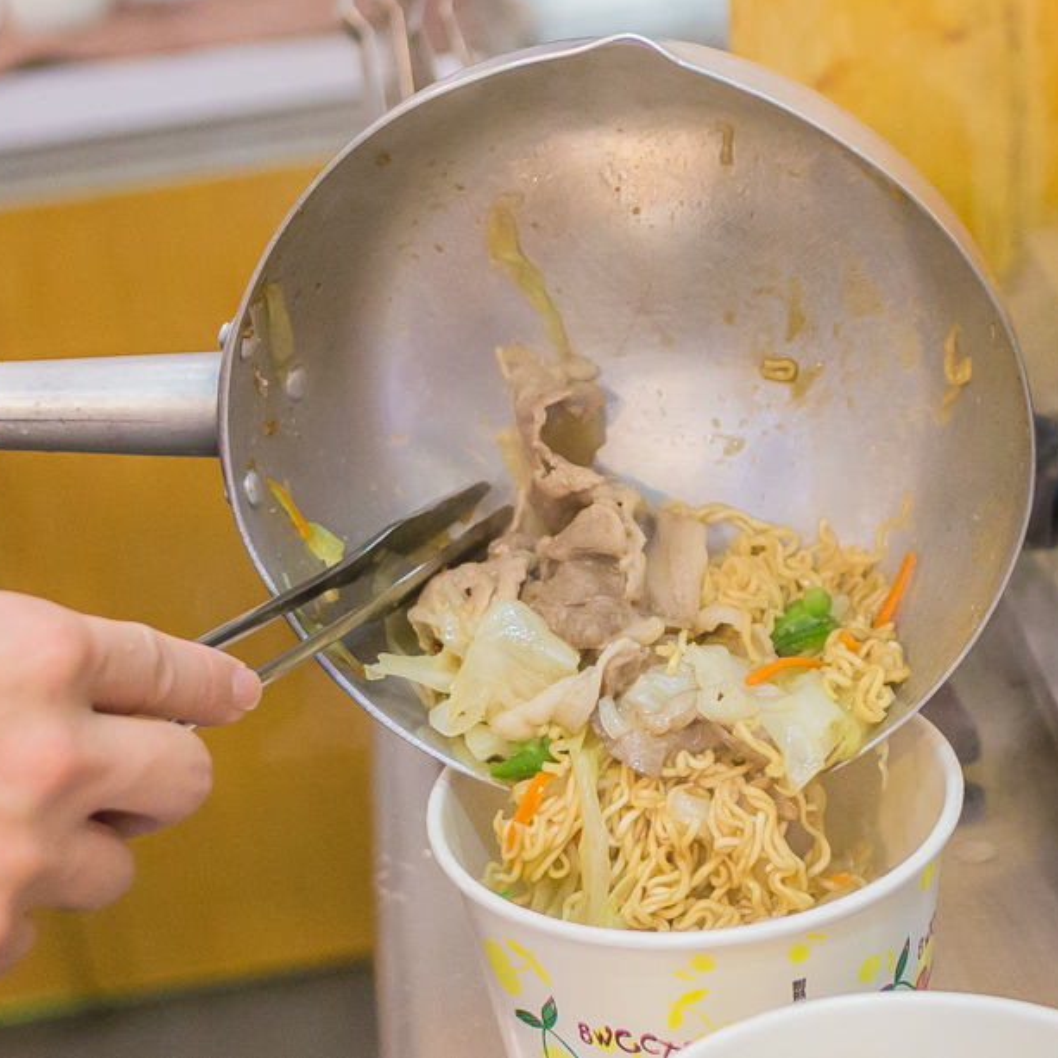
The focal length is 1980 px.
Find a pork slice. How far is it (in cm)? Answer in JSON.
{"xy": [554, 428], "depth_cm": 73.6}
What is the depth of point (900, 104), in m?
0.909
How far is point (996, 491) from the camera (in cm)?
66.6
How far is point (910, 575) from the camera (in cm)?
70.1
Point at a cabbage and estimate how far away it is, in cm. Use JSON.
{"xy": [503, 667], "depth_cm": 69.9}
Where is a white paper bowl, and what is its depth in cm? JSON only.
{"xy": [917, 1031], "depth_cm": 55.0}
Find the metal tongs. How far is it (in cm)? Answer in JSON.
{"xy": [365, 568], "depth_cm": 70.8}
